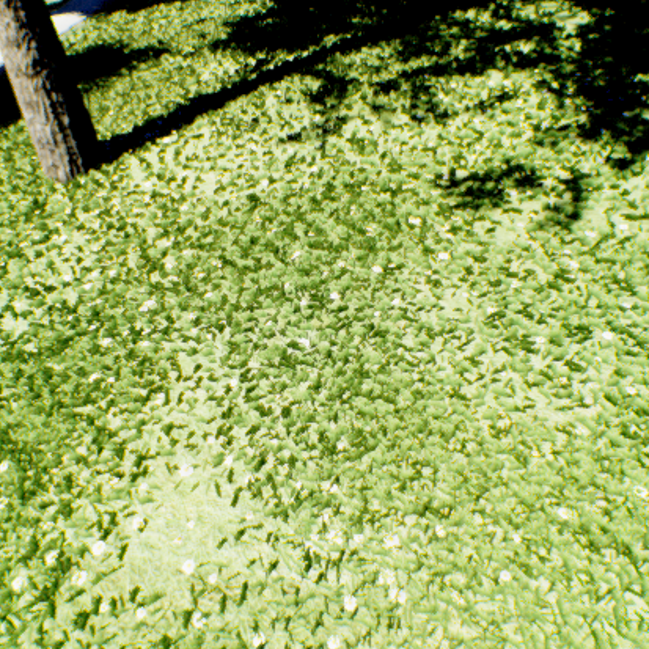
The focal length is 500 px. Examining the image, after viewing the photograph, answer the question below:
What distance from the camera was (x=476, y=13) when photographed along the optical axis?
30.3 feet

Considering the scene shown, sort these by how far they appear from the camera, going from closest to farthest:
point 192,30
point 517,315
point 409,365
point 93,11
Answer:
point 409,365 < point 517,315 < point 192,30 < point 93,11

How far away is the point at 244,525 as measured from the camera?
313 cm

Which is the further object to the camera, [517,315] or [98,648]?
[517,315]

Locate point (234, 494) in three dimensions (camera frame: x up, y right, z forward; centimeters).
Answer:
(-110, -59, 321)

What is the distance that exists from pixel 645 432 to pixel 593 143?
12.6 feet

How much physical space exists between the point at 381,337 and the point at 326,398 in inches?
29.6

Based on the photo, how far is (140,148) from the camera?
7073 millimetres

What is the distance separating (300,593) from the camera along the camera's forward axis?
2.83 metres

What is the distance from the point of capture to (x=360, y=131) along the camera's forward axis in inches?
264

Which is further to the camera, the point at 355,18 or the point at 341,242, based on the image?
the point at 355,18

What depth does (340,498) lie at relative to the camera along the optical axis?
3.15m

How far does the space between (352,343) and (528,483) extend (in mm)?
1621

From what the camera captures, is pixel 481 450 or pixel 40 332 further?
pixel 40 332

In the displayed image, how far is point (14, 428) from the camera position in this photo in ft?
12.3

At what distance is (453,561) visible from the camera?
287 centimetres

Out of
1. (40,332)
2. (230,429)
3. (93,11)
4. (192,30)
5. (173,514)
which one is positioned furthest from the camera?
(93,11)

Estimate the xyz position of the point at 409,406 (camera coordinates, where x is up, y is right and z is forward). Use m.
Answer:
(-0.57, 0.59, 3.57)

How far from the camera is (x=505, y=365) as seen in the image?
3757 mm

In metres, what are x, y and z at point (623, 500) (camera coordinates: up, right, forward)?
(-1.02, 1.73, 3.03)

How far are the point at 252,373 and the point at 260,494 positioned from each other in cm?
107

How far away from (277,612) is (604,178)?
203 inches

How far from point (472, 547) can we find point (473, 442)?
0.69 meters
